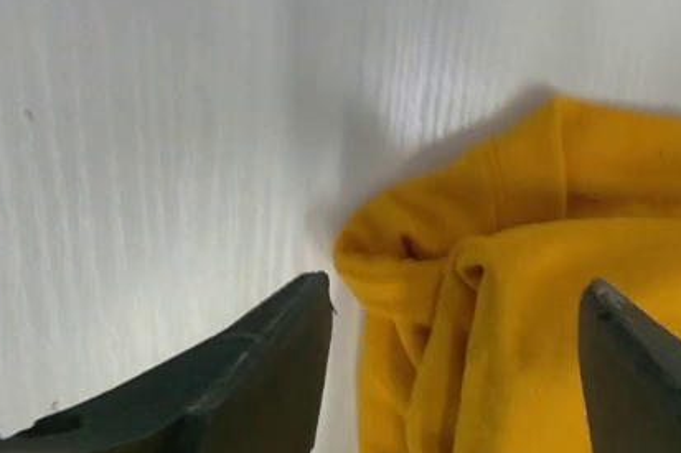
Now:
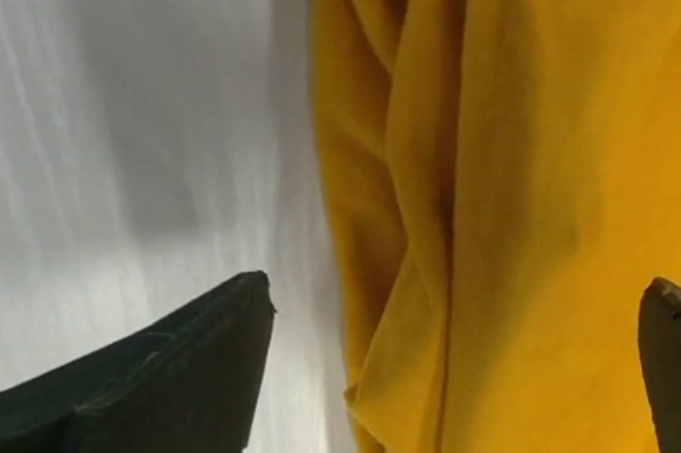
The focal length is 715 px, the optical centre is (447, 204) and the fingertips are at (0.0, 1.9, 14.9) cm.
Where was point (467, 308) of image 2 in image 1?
out of view
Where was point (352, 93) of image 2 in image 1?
[387, 374]
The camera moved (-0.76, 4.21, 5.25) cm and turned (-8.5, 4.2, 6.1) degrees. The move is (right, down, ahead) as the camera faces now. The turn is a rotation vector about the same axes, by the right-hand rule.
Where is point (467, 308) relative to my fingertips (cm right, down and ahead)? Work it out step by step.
In image 1: out of view, so can't triangulate
Estimated depth ≈ 15.9 cm
Right of the camera = (x − centre x) × depth ÷ focal length = (467 − 447) × 15.9 ÷ 715 = 0.4 cm
Down from the camera = (y − centre y) × depth ÷ focal length = (308 − 204) × 15.9 ÷ 715 = 2.3 cm
Offset = (right, down, depth) − fingertips = (0.4, 2.3, 15.9) − (0.0, 1.9, 14.9) = (0.4, 0.4, 1.0) cm
Would the fingertips close on that exact spot? maybe
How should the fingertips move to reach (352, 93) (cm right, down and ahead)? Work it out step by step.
In image 1: (387, 374)
Lens distortion: small
Without the rotation = (387, 374) rotated by (8.5, -4.2, -6.1) degrees = (349, 274)
Parallax in y = 274 − 93 = 181 px
Pixels from centre = 274 − 204 = 70 px
Depth = (focal length × move down − pixels from centre × move ahead) ÷ parallax = (715 × 4.21 − 70 × 5.25) ÷ 181 = (3010.15 − 367.5) ÷ 181 = 2642.65 ÷ 181 = 14.6 cm
Right of the camera = (x − centre x) × depth ÷ focal length = (352 − 447) × 14.6 ÷ 715 = -1.9 cm
Down from the camera = (y − centre y) × depth ÷ focal length = (93 − 204) × 14.6 ÷ 715 = -2.3 cm
Offset = (right, down, depth) − fingertips = (-1.9, -2.3, 14.6) − (0.0, 1.9, 14.9) = (-1.9, -4.2, -0.3) cm
Would the fingertips close on that exact spot? no
